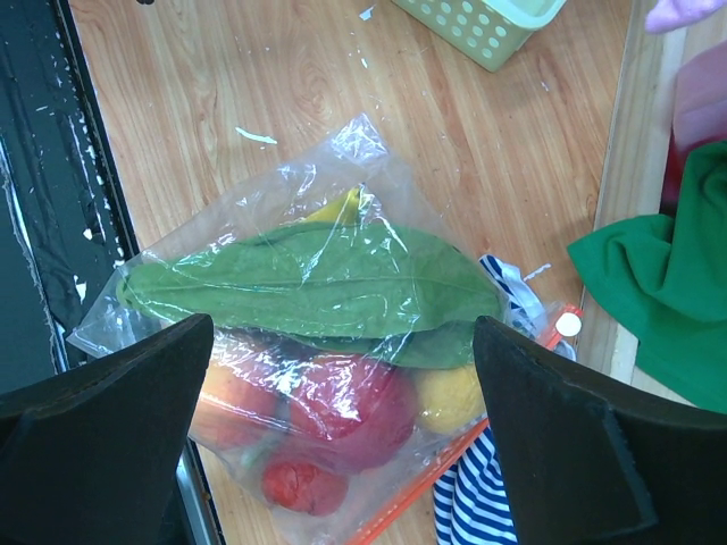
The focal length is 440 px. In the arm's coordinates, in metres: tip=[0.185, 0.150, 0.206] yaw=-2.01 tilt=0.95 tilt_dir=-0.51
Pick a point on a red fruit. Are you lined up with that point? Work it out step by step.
Red fruit: pixel (301, 487)
Going straight down, the gripper lands at: (332, 318)
Gap right in the image ≈ -0.017 m
Gap up in the image ≈ -0.106 m
Image right, in the arm's axes = (cos(yaw), sin(yaw)) = (cos(-2.01), sin(-2.01)) = (-0.425, -0.905)
Image up, in the arm's axes = (-sin(yaw), cos(yaw)) = (0.905, -0.425)
Move = gap right × image right + gap up × image up = -0.017 × (-0.425, -0.905) + (-0.106) × (0.905, -0.425) = (-0.089, 0.060) m
New position = tip + move = (0.185, 0.150) + (-0.089, 0.060) = (0.096, 0.210) m
Length of the move = √((-0.089)² + 0.060²) = 0.107 m
Lined up (within 0.02 m)? 0.107 ≥ 0.02, so no
